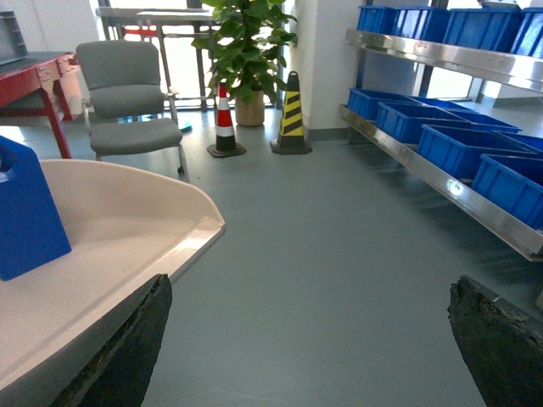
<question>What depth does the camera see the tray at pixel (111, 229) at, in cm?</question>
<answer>28 centimetres</answer>
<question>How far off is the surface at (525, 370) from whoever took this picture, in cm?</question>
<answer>7 centimetres</answer>
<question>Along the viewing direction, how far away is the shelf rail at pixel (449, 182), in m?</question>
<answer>1.69 metres</answer>
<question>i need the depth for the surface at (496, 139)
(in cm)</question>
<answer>188 centimetres</answer>
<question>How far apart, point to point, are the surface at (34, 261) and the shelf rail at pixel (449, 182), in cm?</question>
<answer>178 centimetres</answer>
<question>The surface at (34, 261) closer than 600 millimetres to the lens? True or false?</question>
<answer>True</answer>
